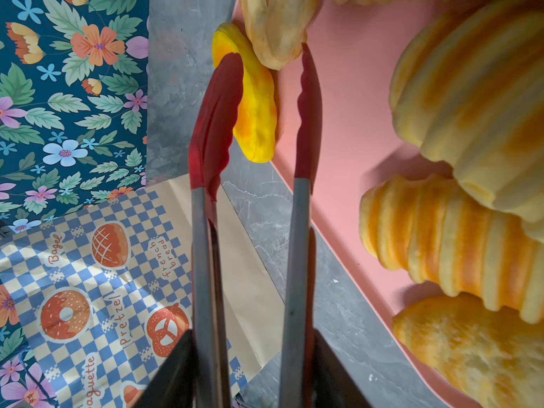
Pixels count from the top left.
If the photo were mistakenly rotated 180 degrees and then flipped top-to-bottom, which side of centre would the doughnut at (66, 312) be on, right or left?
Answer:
right
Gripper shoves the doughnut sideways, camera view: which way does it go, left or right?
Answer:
left
